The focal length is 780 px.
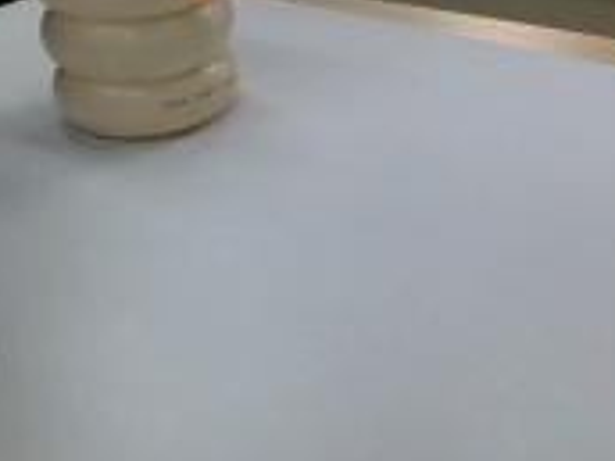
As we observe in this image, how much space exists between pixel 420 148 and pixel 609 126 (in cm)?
9.8

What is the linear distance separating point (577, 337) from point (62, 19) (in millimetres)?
281

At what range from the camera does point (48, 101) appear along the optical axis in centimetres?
45.7

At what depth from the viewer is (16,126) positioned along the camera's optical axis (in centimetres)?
42.9

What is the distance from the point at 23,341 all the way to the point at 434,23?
17.08 inches

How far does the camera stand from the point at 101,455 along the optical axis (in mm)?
232

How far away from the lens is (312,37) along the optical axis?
524mm

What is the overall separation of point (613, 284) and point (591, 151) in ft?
0.338

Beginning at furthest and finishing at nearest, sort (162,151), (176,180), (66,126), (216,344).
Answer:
(66,126) → (162,151) → (176,180) → (216,344)

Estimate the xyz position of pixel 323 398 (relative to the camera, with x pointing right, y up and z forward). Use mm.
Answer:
(5, -52, 247)

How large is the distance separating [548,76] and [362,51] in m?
0.118

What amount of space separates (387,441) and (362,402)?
0.057 ft

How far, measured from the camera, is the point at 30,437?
0.238 meters

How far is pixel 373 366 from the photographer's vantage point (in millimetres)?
258

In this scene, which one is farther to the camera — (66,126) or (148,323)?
(66,126)

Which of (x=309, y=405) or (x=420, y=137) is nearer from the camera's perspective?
(x=309, y=405)

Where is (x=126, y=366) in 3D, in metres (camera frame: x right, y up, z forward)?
(-0.061, -0.046, 0.263)

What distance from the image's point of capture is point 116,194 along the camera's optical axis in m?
0.360

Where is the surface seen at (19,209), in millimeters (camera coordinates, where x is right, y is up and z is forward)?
(-132, 10, 351)

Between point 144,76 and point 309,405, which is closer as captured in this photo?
point 309,405

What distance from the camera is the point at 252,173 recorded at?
371 millimetres

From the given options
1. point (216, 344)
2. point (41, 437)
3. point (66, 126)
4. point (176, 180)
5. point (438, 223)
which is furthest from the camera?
point (66, 126)

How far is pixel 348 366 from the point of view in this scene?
25.9 cm
